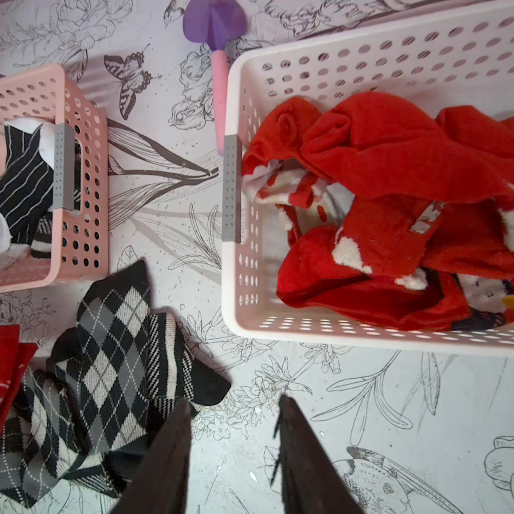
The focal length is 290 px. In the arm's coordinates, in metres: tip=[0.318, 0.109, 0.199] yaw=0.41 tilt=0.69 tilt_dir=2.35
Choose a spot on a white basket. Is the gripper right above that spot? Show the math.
White basket: pixel (409, 339)
Where the gripper would land: (291, 344)
Gap right in the image ~ 0.080 m
Gap up in the image ~ 0.014 m
Image right, in the arm's axes = (cos(yaw), sin(yaw)) = (cos(0.41), sin(0.41)) = (0.917, 0.399)
Image up, in the arm's axes = (-sin(yaw), cos(yaw)) = (-0.399, 0.917)
Move = gap right * image right + gap up * image up = 0.080 * (0.917, 0.399) + 0.014 * (-0.399, 0.917) = (0.068, 0.045) m
New position = tip + move = (0.318, 0.109) + (0.068, 0.045) = (0.386, 0.154) m
Length of the move = sqrt(0.068**2 + 0.045**2) = 0.082 m
Lined up (within 0.02 m)? 0.082 >= 0.02, so no
